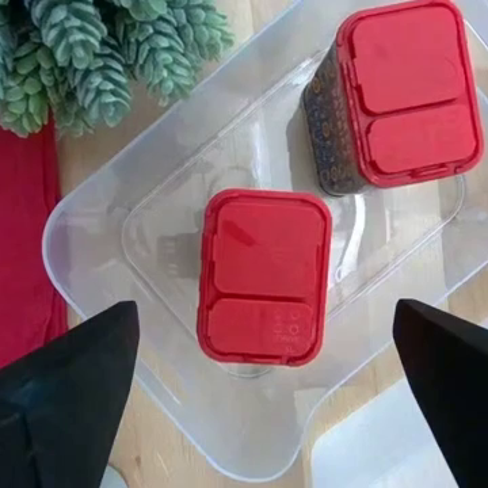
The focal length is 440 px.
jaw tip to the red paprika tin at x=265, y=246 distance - 6 centimeters.
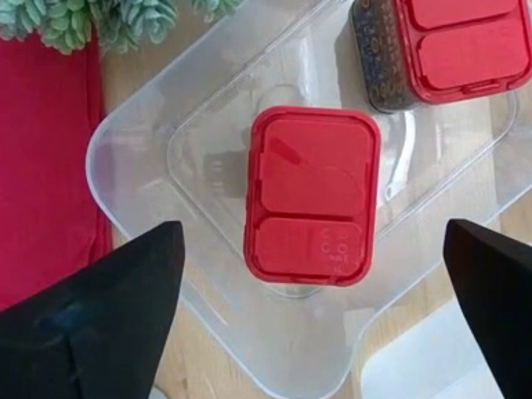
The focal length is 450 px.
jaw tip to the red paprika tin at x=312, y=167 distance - 6 centimeters.
